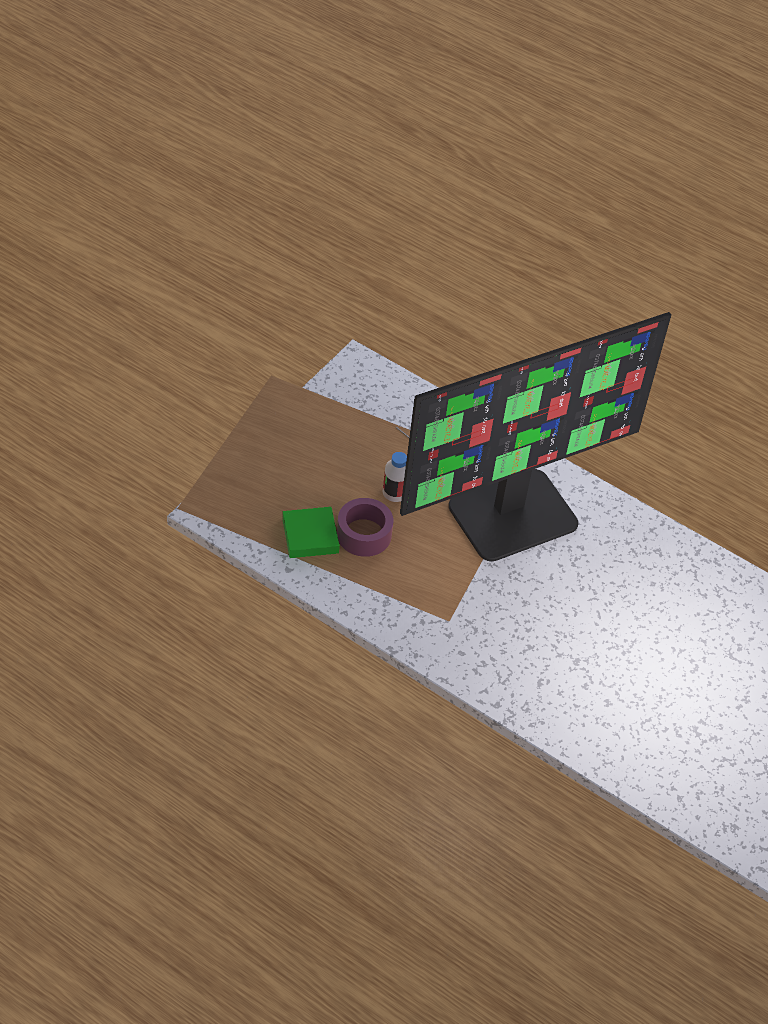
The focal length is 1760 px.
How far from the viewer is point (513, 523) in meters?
3.432

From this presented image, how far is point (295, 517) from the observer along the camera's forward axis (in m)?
3.383

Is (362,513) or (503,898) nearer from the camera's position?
(362,513)

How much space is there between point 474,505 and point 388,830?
0.965m

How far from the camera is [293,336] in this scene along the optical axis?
16.436 ft

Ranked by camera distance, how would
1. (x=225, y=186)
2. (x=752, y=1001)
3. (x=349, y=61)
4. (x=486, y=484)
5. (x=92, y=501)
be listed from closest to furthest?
(x=486, y=484), (x=752, y=1001), (x=92, y=501), (x=225, y=186), (x=349, y=61)

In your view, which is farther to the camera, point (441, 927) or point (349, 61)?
point (349, 61)

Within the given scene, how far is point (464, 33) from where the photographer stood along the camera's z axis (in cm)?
596.2

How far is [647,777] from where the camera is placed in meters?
3.106

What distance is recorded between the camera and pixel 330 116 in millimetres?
5635

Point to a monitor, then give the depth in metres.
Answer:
(526,435), 3.257 metres

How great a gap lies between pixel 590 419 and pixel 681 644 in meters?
0.455

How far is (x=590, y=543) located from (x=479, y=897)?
98.0cm

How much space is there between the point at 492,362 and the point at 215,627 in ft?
3.944

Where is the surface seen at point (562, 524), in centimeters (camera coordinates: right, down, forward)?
(34.9, 2.4, 343.9)

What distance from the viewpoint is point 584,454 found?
15.778 ft

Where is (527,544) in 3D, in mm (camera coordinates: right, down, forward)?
(278, 63, 3402)

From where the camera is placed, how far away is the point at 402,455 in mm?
3396
